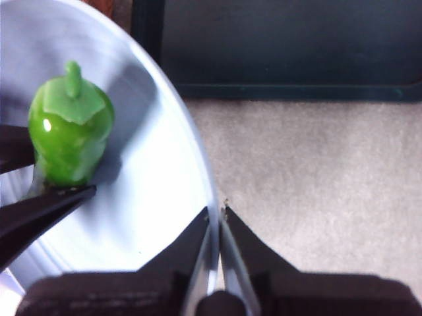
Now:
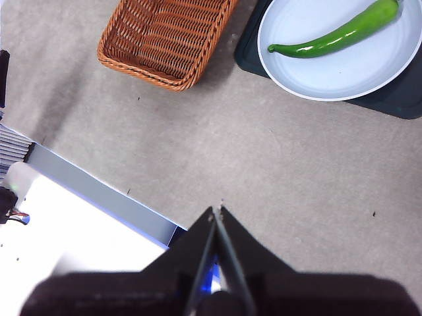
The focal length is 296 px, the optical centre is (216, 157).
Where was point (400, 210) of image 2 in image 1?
out of view
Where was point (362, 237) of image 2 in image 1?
out of view
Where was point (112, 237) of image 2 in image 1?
out of view
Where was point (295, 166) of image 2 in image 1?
[261, 226]
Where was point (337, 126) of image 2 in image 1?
[303, 148]
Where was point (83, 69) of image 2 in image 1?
out of view
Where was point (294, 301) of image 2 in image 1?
on the gripper
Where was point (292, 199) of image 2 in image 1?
hidden
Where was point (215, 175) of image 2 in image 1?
hidden
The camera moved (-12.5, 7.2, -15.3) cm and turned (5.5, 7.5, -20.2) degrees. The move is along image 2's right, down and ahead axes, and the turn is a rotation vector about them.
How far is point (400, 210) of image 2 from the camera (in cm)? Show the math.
In image 1: out of view, so can't triangulate
Estimated depth ≈ 34.1 cm
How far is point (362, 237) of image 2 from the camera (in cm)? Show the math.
In image 1: out of view, so can't triangulate
Estimated depth ≈ 34.9 cm
